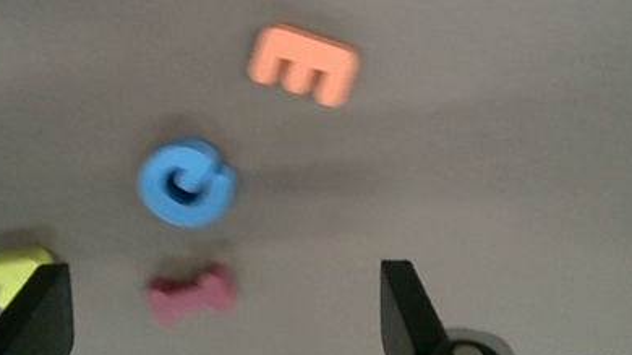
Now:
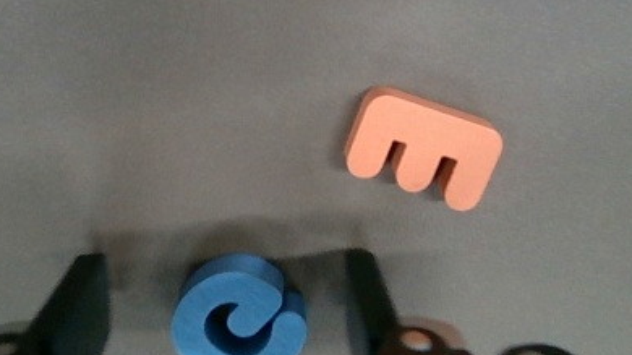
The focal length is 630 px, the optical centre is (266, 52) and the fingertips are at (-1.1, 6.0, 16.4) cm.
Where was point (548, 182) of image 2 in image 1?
[393, 88]
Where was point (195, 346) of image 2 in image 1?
[155, 197]
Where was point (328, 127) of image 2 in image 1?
[240, 50]
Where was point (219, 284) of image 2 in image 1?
[171, 156]
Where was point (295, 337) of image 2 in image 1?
[226, 193]
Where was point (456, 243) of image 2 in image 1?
[328, 129]
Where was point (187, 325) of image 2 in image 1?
[150, 183]
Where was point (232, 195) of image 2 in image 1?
[178, 96]
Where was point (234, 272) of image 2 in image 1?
[181, 148]
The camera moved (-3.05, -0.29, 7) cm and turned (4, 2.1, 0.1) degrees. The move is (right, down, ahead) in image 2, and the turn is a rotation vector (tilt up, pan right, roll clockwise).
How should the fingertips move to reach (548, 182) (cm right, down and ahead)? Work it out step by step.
Match in image 1: (393, 88)
Lens distortion: small
Corrected for the turn = (393, 88) rotated by (-4, -2.1, -0.1) degrees = (370, 132)
Shift in x = 370 − 548 = -178 px
Pixels from centre = 370 − 266 = 104 px
Depth = (focal length × move right − pixels from centre × move ahead) / shift = (630 × (-3.05) − 104 × 7) / (-178) = (-1921.5 − 728) / (-178) = -2649.5 / (-178) = 14.9 cm
Right of the camera = (x − centre x) × depth / focal length = (548 − 266) × 14.9 / 630 = 6.7 cm
Down from the camera = (y − centre y) × depth / focal length = (182 − 52) × 14.9 / 630 = 3.1 cm
From the fingertips = (right, down, depth) − fingertips = (6.7, 3.1, 14.9) − (-1.1, 6.0, 16.4) = (7.8, -2.9, -1.5) cm
Would the fingertips close on that exact spot? no
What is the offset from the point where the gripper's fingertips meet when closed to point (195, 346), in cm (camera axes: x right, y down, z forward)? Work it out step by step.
Match in image 1: (155, 197)
Lens distortion: small
Corrected for the turn = (155, 197) rotated by (-4, -2.1, -0.1) degrees = (129, 246)
Shift in y = 246 − 346 = -100 px
Pixels from centre = 246 − 52 = 194 px
Depth = (focal length × move down − pixels from centre × move ahead) / shift = (630 × (-0.29) − 194 × 7) / (-100) = (-182.7 − 1358) / (-100) = -1540.7 / (-100) = 15.4 cm
Right of the camera = (x − centre x) × depth / focal length = (195 − 266) × 15.4 / 630 = -1.7 cm
Down from the camera = (y − centre y) × depth / focal length = (346 − 52) × 15.4 / 630 = 7.2 cm
From the fingertips = (right, down, depth) − fingertips = (-1.7, 7.2, 15.4) − (-1.1, 6.0, 16.4) = (-0.6, 1.2, -1.0) cm
Would the fingertips close on that exact spot? maybe
